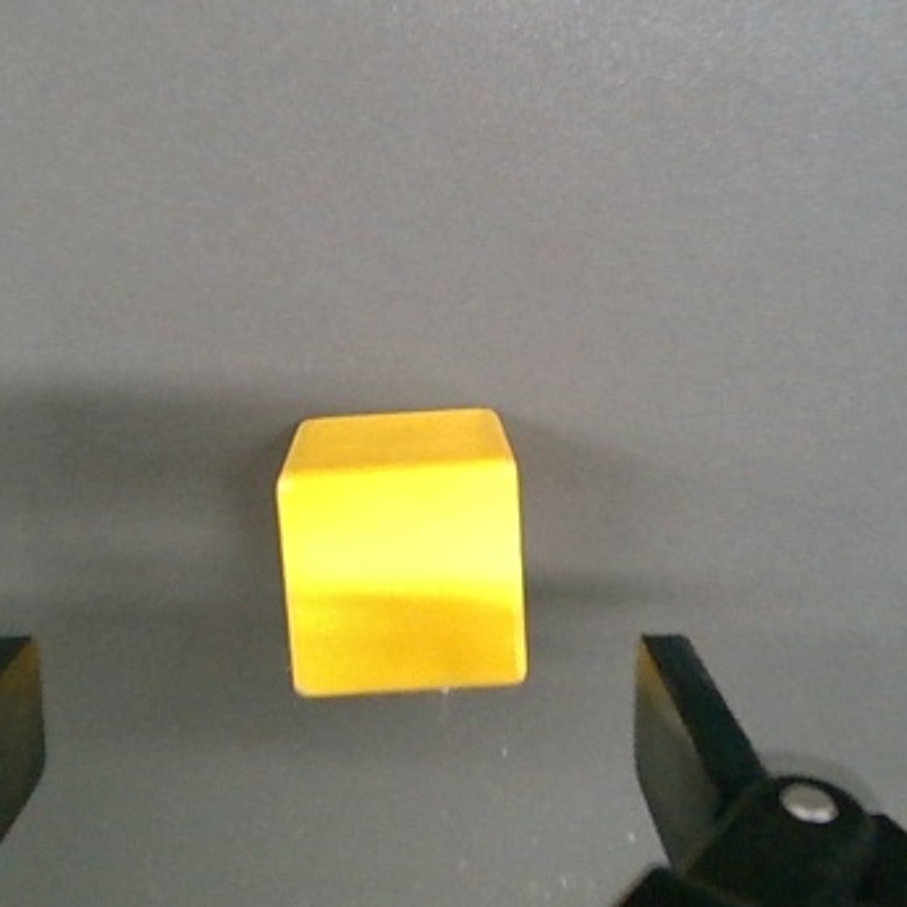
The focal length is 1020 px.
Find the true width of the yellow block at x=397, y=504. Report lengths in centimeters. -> 4.7
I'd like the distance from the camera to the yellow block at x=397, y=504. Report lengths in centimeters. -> 20.3
